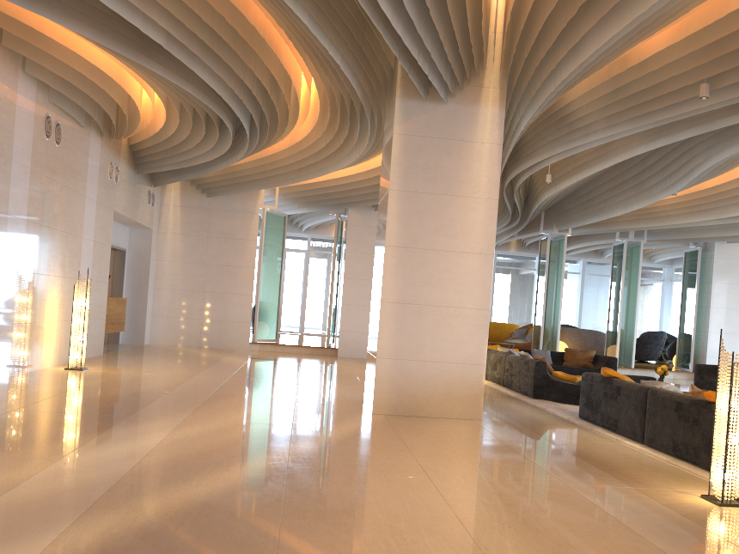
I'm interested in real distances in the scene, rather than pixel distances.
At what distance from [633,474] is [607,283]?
21.6 metres

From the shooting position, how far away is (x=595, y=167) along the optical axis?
455 inches

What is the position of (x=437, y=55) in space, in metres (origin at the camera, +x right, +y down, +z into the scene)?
(0.67, -2.16, 7.54)

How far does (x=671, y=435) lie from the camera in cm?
680

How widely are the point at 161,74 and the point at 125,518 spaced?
5.78 m

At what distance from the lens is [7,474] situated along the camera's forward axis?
460cm

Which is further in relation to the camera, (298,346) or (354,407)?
(298,346)

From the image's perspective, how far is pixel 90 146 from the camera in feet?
40.4

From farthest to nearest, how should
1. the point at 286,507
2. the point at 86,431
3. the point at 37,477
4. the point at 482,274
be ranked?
the point at 482,274 → the point at 86,431 → the point at 37,477 → the point at 286,507

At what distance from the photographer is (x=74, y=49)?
363 inches

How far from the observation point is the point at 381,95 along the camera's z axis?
958cm

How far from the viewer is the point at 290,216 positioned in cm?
2357

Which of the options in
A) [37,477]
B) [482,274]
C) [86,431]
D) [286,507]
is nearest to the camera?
[286,507]

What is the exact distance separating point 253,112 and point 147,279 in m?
8.27

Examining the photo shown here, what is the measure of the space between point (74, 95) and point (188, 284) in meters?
7.88

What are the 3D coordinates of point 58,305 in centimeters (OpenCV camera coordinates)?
(-449, 42, 1122)

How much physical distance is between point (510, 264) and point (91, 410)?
67.0ft

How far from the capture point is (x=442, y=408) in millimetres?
8466

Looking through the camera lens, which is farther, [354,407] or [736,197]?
[736,197]

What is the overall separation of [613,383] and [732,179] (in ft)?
22.5

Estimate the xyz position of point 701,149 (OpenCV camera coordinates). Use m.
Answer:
(4.55, -1.74, 10.36)

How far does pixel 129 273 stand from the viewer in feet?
56.9

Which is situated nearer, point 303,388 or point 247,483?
point 247,483
